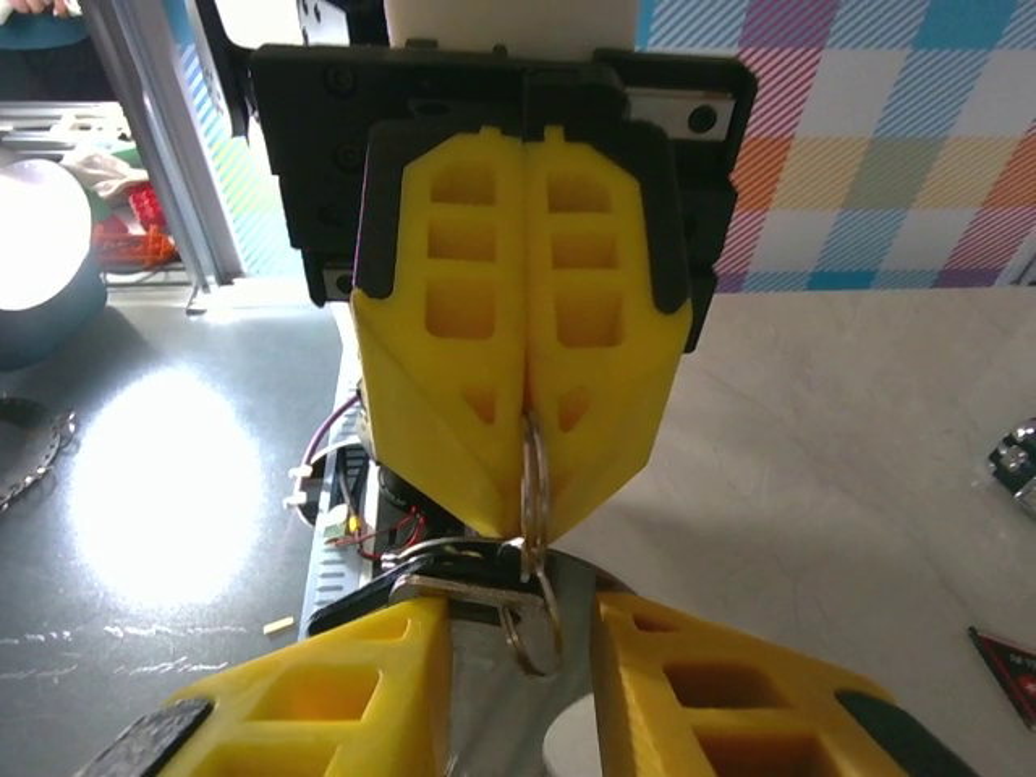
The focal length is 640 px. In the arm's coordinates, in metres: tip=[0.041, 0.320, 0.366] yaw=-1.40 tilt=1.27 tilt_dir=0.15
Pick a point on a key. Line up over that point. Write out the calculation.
Key: pixel (454, 568)
Going straight down, the gripper lands at: (520, 630)
Offset right in the picture ≈ -0.009 m
Offset up in the picture ≈ 0.006 m
Picture right, in the arm's axes = (cos(yaw), sin(yaw)) = (cos(-1.40), sin(-1.40)) = (0.170, -0.985)
Picture up, in the arm's axes = (-sin(yaw), cos(yaw)) = (0.985, 0.170)
Move = offset right × picture right + offset up × picture up = -0.009 × (0.170, -0.985) + 0.006 × (0.985, 0.170) = (0.004, 0.010) m
Target = tip + move = (0.041, 0.320) + (0.004, 0.010) = (0.045, 0.330) m
Length of the move = √(0.004² + 0.010²) = 0.011 m
Lined up already (within 0.02 m)? 0.011 < 0.02, so yes
